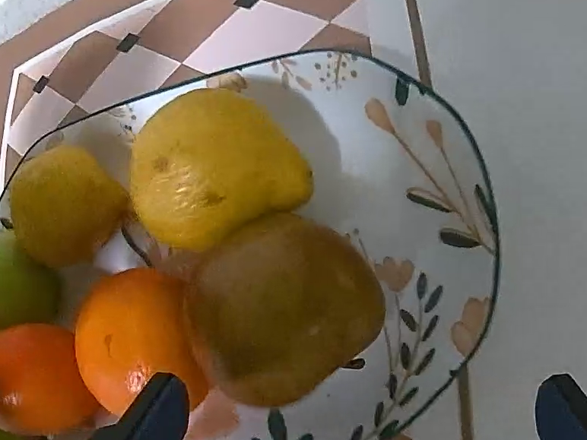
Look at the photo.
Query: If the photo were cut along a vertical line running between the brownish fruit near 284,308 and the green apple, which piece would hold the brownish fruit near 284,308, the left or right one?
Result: Right
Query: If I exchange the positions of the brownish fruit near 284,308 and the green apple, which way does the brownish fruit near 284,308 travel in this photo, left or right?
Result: Left
